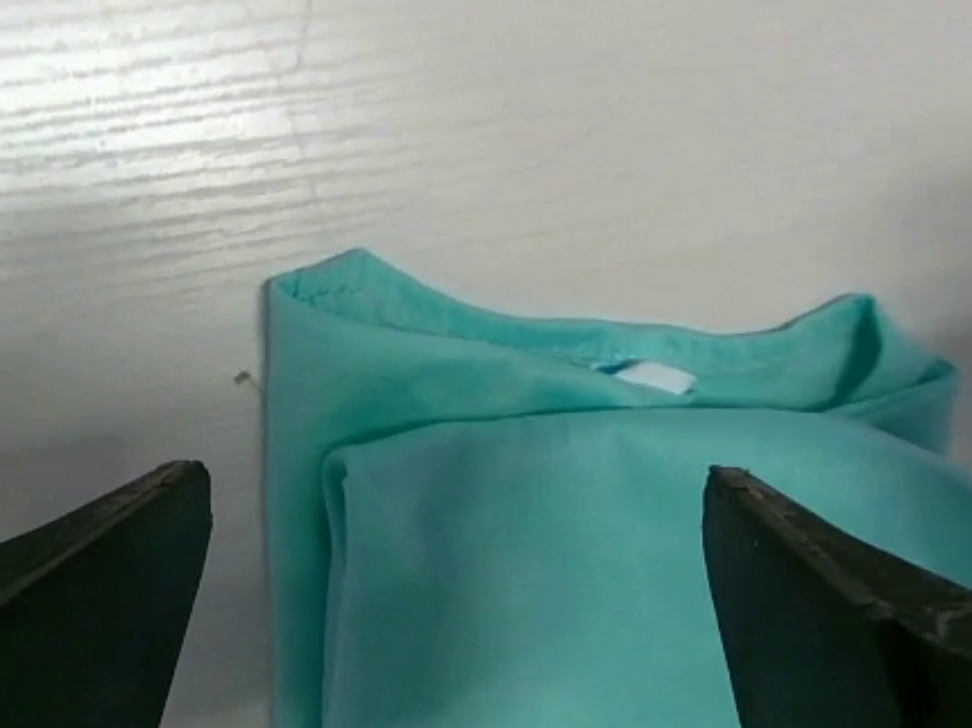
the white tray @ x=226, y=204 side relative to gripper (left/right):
no white tray in view
